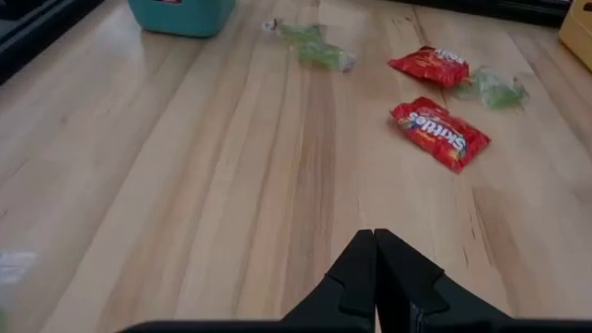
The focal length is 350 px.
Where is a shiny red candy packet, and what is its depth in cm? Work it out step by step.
Pixel: (435, 64)
Edge pixels: (407, 55), (468, 76)
Apparent size = √((468 - 407)² + (76 - 55)²) = 65 px
Real size ≈ 7.1 cm
Depth = focal length · real size / apparent size = 350 · 7.1 / 65 = 38.2 cm
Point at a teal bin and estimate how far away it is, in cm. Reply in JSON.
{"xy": [187, 12], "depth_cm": 34.0}
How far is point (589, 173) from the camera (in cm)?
31.3
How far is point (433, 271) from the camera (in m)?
0.076
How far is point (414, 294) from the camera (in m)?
0.066
